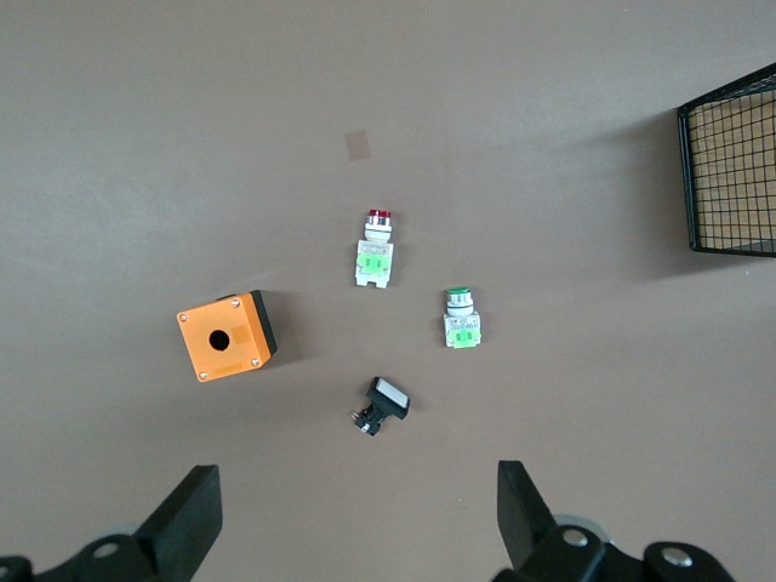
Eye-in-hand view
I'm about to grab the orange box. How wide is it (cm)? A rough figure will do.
Roughly 9 cm.
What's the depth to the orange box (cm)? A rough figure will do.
Roughly 48 cm.
